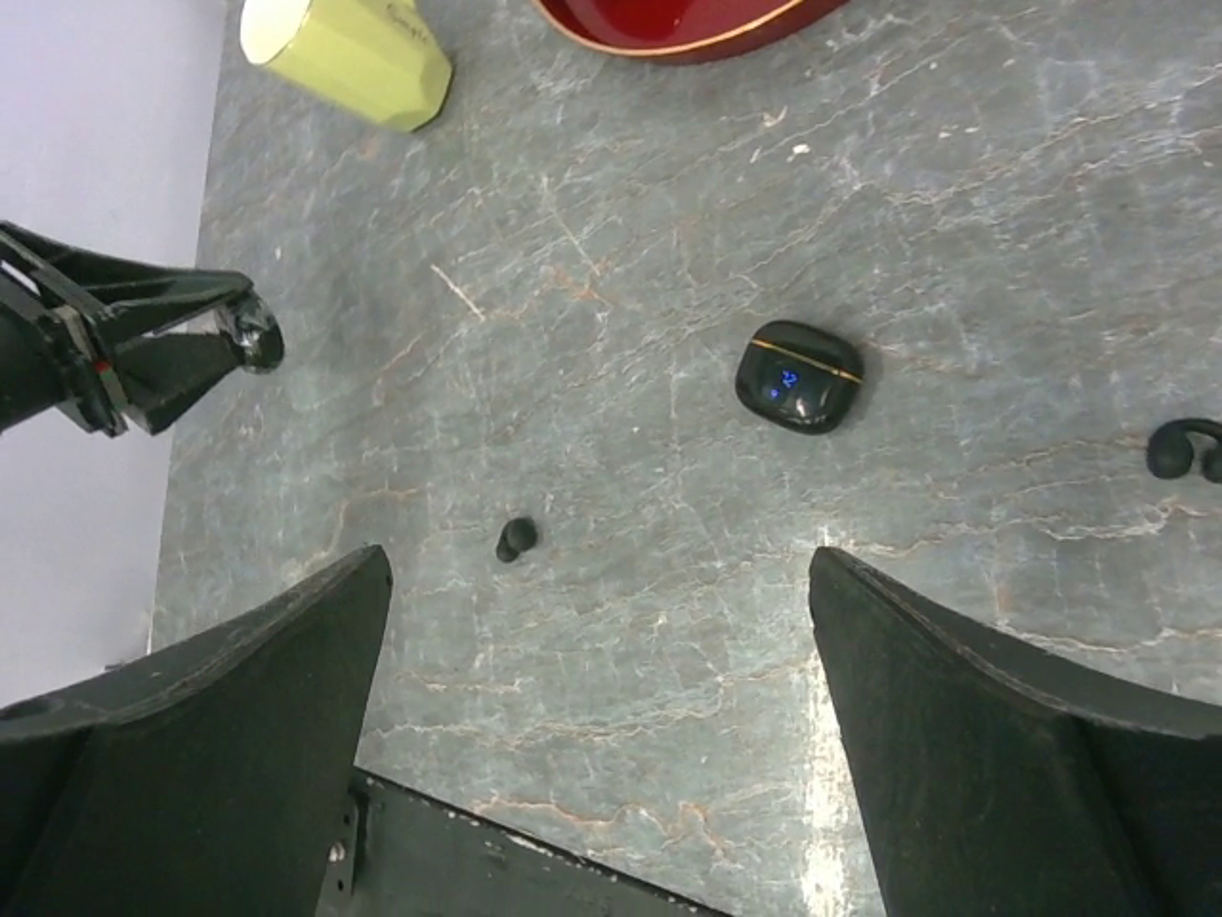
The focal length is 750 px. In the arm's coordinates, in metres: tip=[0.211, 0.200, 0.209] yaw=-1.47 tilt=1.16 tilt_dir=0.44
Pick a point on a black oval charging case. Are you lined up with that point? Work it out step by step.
Black oval charging case: pixel (799, 373)
Spot straight below the gripper: (889, 577)
Offset right in the image ≈ -0.024 m
Offset up in the image ≈ 0.085 m
Image right, in the arm's axes = (cos(yaw), sin(yaw)) = (cos(-1.47), sin(-1.47)) = (0.101, -0.995)
Image up, in the arm's axes = (-sin(yaw), cos(yaw)) = (0.995, 0.101)
Move = offset right · image right + offset up · image up = -0.024 · (0.101, -0.995) + 0.085 · (0.995, 0.101) = (0.082, 0.032) m
New position = tip + move = (0.211, 0.200) + (0.082, 0.032) = (0.293, 0.232) m
Distance to move = √(0.082² + 0.032²) = 0.088 m
Lined up (within 0.02 m)? 0.088 ≥ 0.02, so no
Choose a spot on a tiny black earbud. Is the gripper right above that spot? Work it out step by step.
Tiny black earbud: pixel (1169, 449)
Spot straight below the gripper: (889, 577)
Offset right in the image ≈ 0.099 m
Offset up in the image ≈ 0.040 m
Image right, in the arm's axes = (cos(yaw), sin(yaw)) = (cos(-1.47), sin(-1.47)) = (0.101, -0.995)
Image up, in the arm's axes = (-sin(yaw), cos(yaw)) = (0.995, 0.101)
Move = offset right · image right + offset up · image up = 0.099 · (0.101, -0.995) + 0.040 · (0.995, 0.101) = (0.050, -0.094) m
New position = tip + move = (0.211, 0.200) + (0.050, -0.094) = (0.261, 0.106) m
Distance to move = √(0.050² + (-0.094)²) = 0.106 m
Lined up (within 0.02 m)? 0.106 ≥ 0.02, so no
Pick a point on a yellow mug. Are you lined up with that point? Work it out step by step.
Yellow mug: pixel (367, 56)
Spot straight below the gripper: (889, 577)
Offset right in the image ≈ -0.261 m
Offset up in the image ≈ 0.315 m
Image right, in the arm's axes = (cos(yaw), sin(yaw)) = (cos(-1.47), sin(-1.47)) = (0.101, -0.995)
Image up, in the arm's axes = (-sin(yaw), cos(yaw)) = (0.995, 0.101)
Move = offset right · image right + offset up · image up = -0.261 · (0.101, -0.995) + 0.315 · (0.995, 0.101) = (0.287, 0.292) m
New position = tip + move = (0.211, 0.200) + (0.287, 0.292) = (0.498, 0.492) m
Distance to move = √(0.287² + 0.292²) = 0.409 m
Lined up (within 0.02 m)? 0.409 ≥ 0.02, so no
